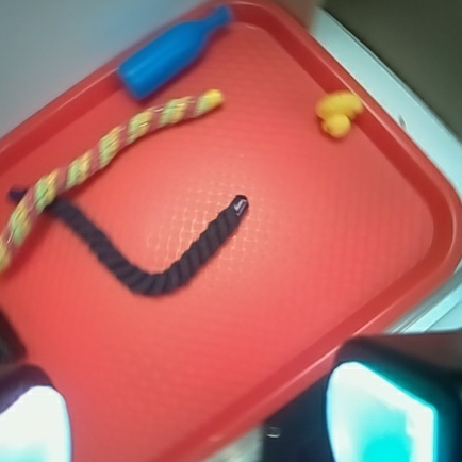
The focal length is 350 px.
Estimate the blue bottle's real width, not how big it looks in the image. Tell me briefly.
3.2cm or so.

Distance between the blue bottle at column 178, row 47 and the red tray at column 350, row 233 please
Answer in a sentence.
I'd say 20.4cm.

